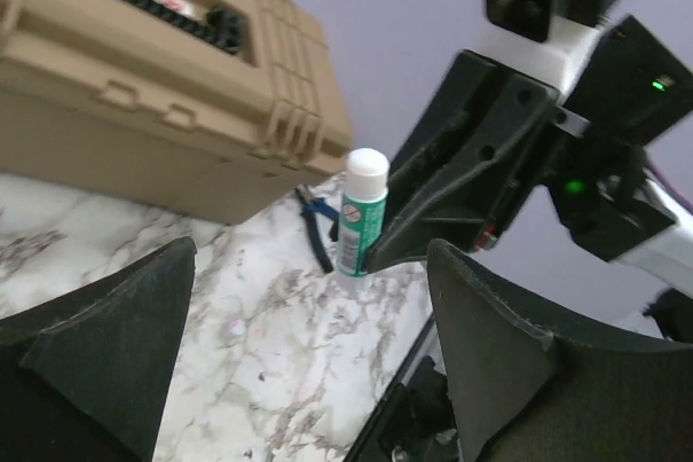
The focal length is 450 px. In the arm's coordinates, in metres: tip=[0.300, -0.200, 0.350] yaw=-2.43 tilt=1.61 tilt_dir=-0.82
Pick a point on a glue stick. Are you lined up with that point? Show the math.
Glue stick: pixel (368, 166)
Going straight down, the gripper lands at: (21, 447)
Error right in the picture ≈ 0.020 m
Error up in the picture ≈ 0.045 m
Picture right, in the arm's axes = (cos(yaw), sin(yaw)) = (cos(-2.43), sin(-2.43)) = (-0.757, -0.653)
Picture up, in the arm's axes = (-sin(yaw), cos(yaw)) = (0.653, -0.757)
Move = error right * picture right + error up * picture up = 0.020 * (-0.757, -0.653) + 0.045 * (0.653, -0.757) = (0.014, -0.047) m
New position = tip + move = (0.300, -0.200) + (0.014, -0.047) = (0.314, -0.247) m
Length of the move = sqrt(0.014^2 + (-0.047)^2) = 0.049 m
Lined up (within 0.02 m)? 0.049 >= 0.02, so no
